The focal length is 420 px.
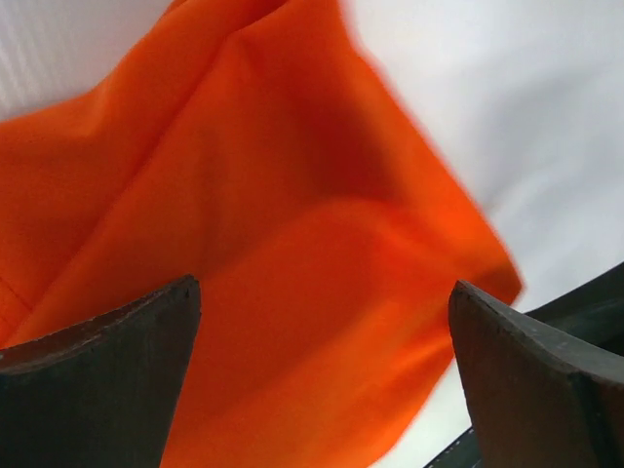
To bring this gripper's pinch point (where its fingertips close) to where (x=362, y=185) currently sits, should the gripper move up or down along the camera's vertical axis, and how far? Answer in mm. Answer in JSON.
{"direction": "up", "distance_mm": 40}

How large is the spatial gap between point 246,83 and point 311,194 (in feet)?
0.171

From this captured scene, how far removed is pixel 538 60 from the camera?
27.4cm

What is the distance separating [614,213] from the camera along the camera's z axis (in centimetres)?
45.1

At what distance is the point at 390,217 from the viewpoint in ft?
0.665

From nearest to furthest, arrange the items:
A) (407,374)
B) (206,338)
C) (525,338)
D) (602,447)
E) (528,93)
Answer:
(602,447) → (525,338) → (206,338) → (407,374) → (528,93)

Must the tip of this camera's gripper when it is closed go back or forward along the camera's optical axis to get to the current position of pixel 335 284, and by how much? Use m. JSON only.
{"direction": "forward", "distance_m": 0.046}

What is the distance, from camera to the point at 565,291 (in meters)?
0.441

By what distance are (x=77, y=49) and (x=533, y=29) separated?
260 millimetres

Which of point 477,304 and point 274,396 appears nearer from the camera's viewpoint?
point 477,304

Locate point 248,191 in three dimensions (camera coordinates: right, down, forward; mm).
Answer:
(-24, -16, 165)

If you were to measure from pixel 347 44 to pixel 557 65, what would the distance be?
0.211 m

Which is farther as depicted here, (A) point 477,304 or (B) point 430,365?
(B) point 430,365

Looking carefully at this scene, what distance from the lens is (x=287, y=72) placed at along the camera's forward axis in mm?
160

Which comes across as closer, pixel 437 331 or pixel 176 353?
pixel 176 353

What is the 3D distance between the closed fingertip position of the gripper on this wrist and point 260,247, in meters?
0.038

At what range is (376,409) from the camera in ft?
0.773

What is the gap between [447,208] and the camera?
0.213m

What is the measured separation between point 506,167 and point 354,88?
177 millimetres

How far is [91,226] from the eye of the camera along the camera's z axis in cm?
14.3

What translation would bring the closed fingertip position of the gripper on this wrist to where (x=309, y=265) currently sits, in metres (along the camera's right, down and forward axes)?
(-0.005, -0.004, 0.038)

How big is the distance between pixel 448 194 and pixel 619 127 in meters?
0.295

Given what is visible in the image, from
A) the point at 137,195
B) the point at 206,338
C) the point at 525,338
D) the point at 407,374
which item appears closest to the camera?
the point at 525,338

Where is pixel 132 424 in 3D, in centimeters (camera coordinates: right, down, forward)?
(-4.3, 4.6, 10.3)

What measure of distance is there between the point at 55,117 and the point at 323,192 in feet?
0.326

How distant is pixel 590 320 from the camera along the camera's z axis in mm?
190

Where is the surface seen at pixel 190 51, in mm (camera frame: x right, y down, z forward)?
(-40, -60, 142)
